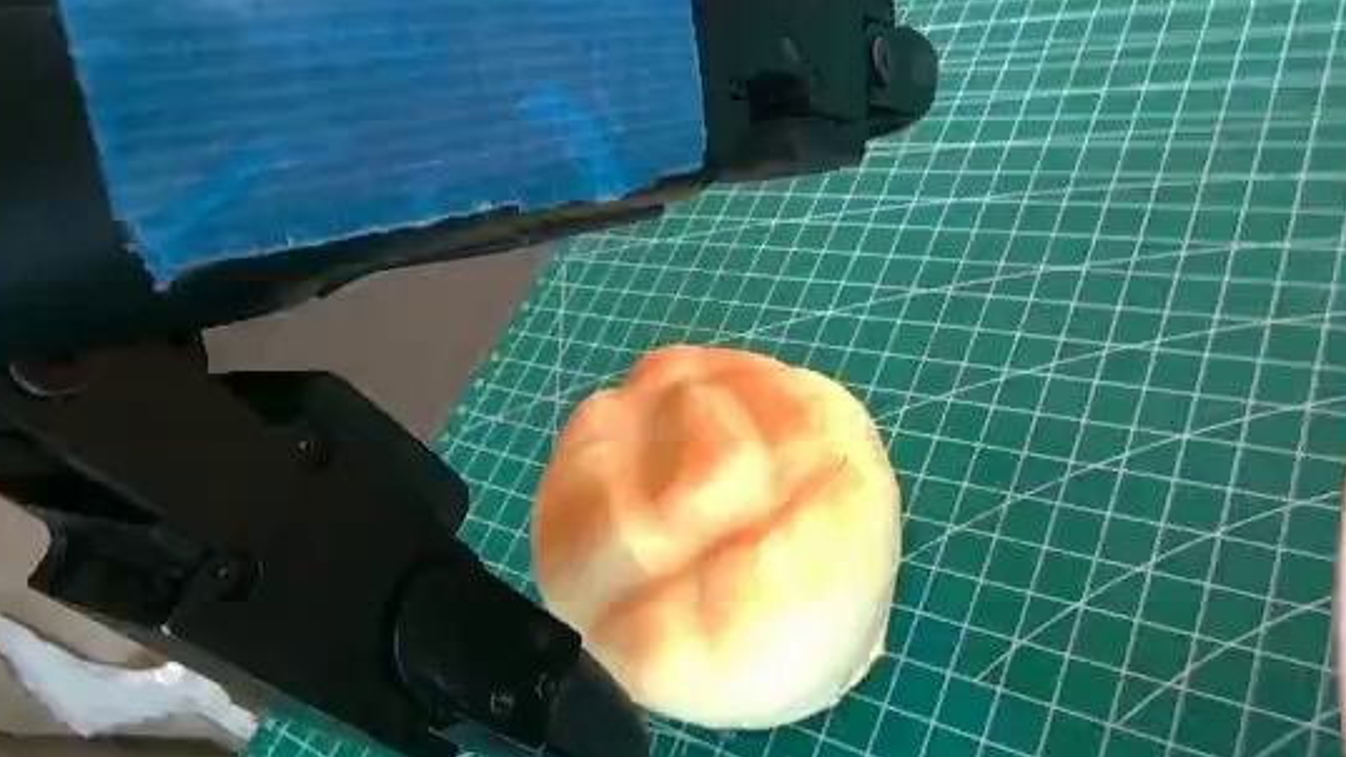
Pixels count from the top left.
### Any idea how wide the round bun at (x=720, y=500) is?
~69 mm

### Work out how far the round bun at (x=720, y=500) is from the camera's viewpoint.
~173 mm

